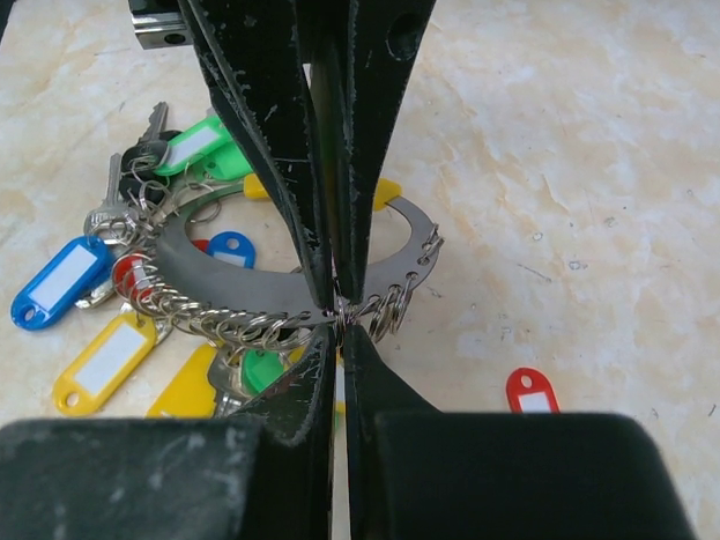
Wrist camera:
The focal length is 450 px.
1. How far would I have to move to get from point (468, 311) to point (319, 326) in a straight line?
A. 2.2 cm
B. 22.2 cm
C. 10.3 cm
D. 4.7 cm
C. 10.3 cm
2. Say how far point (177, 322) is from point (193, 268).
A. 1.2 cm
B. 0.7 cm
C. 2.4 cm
C. 2.4 cm
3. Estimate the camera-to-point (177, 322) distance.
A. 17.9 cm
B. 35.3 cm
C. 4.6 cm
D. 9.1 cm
A. 17.9 cm
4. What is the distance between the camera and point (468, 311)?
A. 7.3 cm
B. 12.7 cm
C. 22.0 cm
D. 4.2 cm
C. 22.0 cm
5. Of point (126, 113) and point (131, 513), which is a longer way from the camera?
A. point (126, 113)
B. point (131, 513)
A. point (126, 113)
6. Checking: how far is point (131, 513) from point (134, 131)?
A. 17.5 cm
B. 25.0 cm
B. 25.0 cm
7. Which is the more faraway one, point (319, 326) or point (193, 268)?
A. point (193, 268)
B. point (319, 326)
A. point (193, 268)
